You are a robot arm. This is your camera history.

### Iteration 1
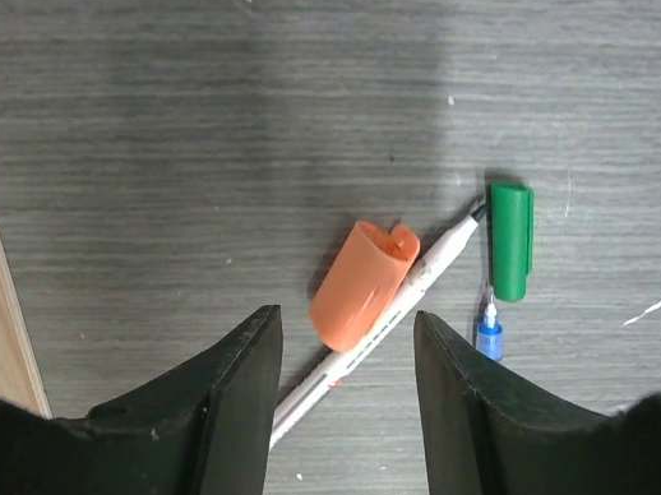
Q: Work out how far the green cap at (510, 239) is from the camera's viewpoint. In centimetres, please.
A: 15.6
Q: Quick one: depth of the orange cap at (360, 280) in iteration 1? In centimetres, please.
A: 15.6

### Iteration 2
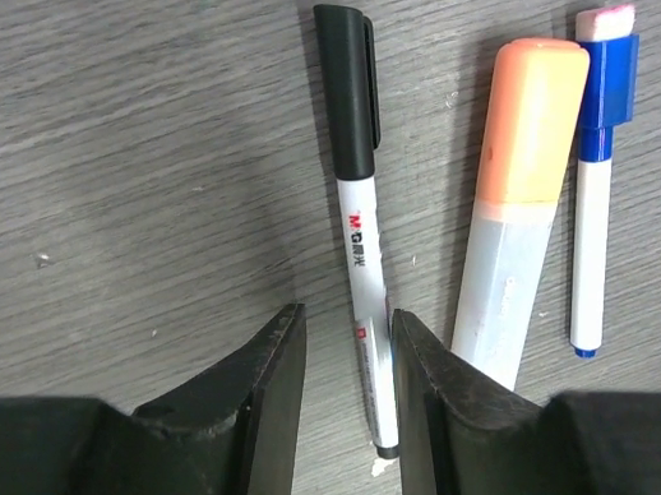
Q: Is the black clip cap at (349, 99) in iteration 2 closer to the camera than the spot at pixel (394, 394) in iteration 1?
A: yes
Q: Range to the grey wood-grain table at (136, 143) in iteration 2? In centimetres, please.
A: 12.8
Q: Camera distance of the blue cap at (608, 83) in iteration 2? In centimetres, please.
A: 12.7
